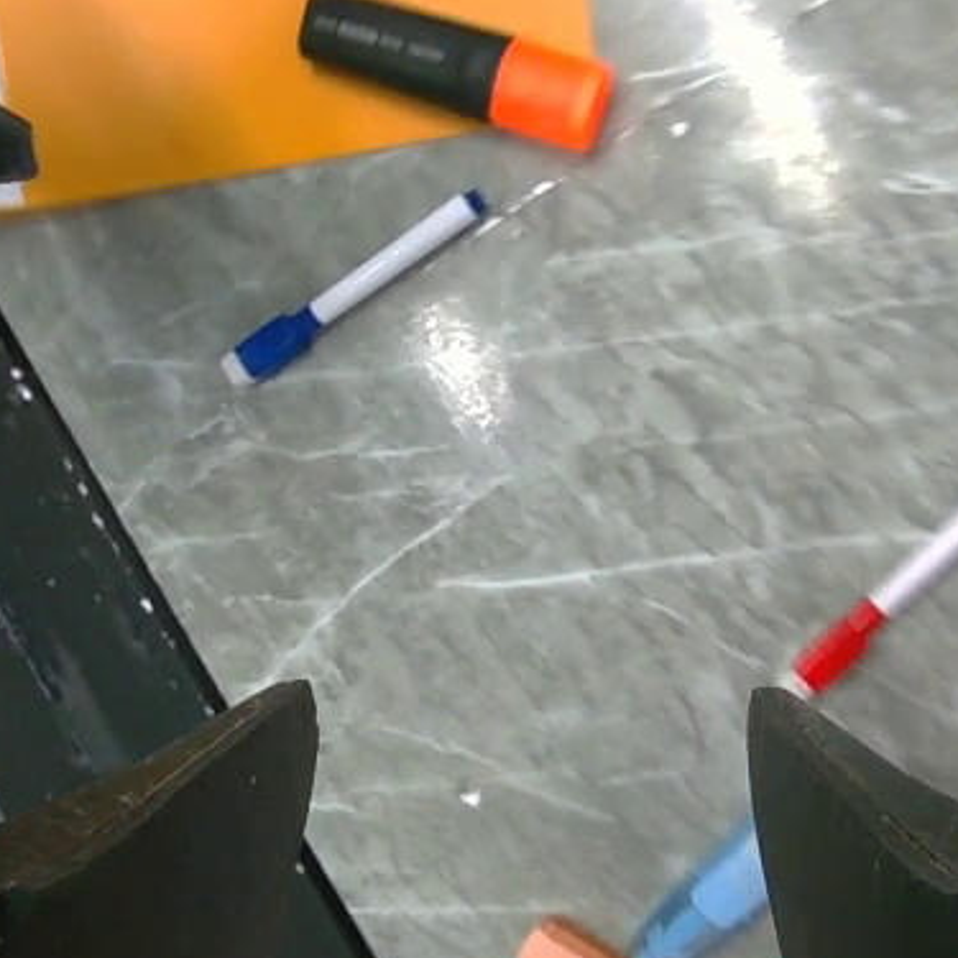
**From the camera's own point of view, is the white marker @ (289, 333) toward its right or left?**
left

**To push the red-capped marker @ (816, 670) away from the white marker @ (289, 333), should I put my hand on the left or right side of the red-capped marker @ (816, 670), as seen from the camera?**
left

